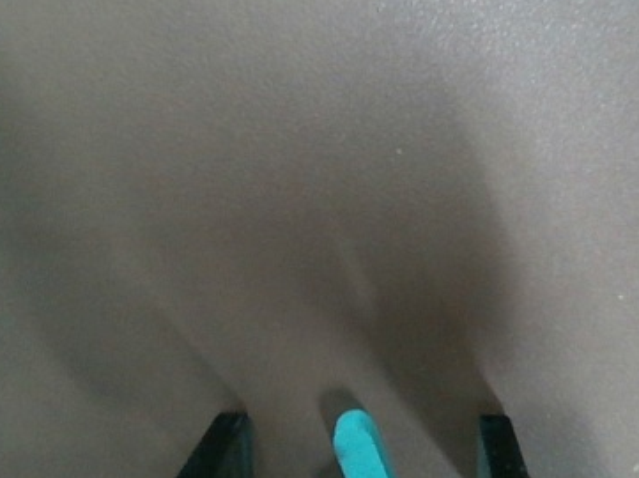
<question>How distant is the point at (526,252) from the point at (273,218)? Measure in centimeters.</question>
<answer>5 centimeters</answer>
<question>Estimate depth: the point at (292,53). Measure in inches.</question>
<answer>5 inches</answer>
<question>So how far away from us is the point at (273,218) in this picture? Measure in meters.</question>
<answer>0.15 meters</answer>
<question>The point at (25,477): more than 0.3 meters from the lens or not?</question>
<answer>No</answer>
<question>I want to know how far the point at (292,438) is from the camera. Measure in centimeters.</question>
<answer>16 centimeters</answer>
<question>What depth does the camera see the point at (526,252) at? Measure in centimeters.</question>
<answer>14 centimeters</answer>
